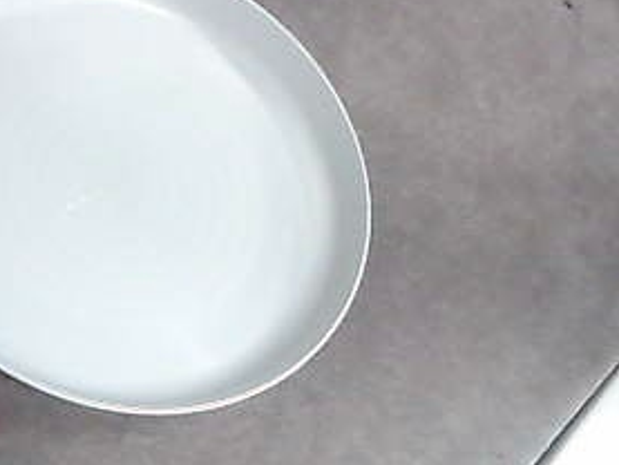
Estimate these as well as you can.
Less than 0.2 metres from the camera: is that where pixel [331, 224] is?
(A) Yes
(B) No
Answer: B
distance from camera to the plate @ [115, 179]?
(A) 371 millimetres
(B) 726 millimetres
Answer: A
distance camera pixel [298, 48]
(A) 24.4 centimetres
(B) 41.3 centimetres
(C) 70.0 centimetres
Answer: B
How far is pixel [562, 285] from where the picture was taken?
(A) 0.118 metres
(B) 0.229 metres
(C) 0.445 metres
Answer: C
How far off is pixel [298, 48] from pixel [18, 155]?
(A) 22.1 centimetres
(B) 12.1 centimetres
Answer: B
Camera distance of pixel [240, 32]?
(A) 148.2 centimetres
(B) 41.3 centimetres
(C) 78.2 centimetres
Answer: B
